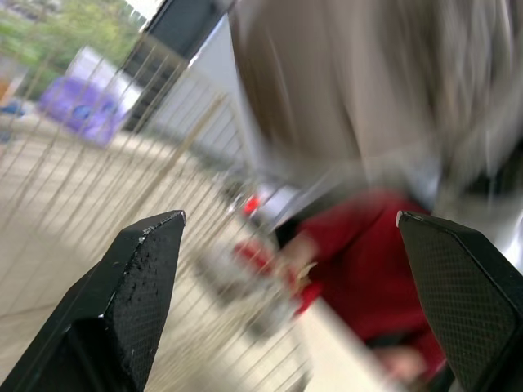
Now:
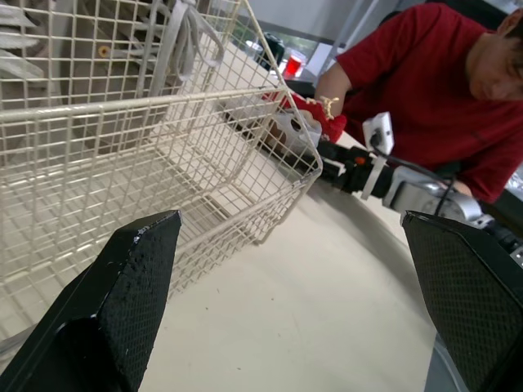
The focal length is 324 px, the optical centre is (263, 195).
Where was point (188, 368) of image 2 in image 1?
out of view
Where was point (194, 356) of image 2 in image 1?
out of view
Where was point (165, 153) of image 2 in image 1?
hidden
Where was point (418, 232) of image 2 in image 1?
on the gripper
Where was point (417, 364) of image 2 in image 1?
out of view
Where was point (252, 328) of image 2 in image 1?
out of view
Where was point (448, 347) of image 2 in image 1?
on the gripper
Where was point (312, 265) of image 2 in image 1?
out of view
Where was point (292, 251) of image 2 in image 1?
out of view
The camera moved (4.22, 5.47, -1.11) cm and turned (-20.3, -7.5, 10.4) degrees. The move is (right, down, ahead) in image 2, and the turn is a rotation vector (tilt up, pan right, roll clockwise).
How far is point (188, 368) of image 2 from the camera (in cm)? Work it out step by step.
Match in image 1: out of view, so can't triangulate
Estimated depth ≈ 21.0 cm
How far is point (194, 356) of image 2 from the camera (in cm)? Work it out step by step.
Match in image 1: out of view, so can't triangulate
Estimated depth ≈ 21.7 cm
